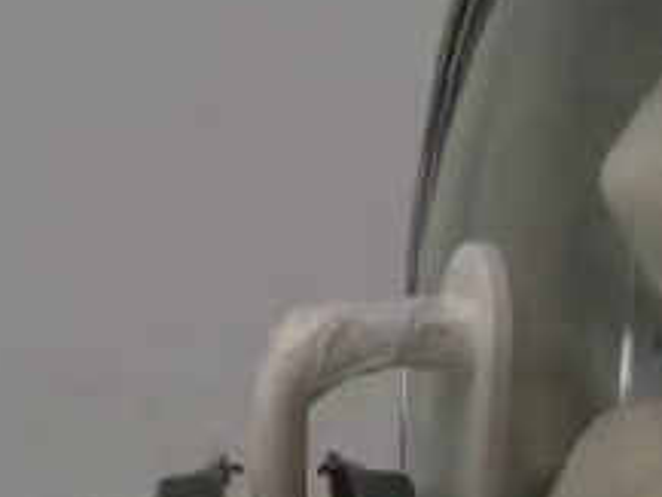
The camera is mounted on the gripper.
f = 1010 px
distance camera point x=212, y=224 0.48 m.
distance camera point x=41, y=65 0.47 m.
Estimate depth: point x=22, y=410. 0.46 m.
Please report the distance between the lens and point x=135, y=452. 0.47 m.
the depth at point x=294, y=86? 0.48 m.
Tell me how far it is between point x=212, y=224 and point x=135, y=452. 0.11 m.
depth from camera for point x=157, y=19 0.47 m.
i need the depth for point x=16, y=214 0.46 m.
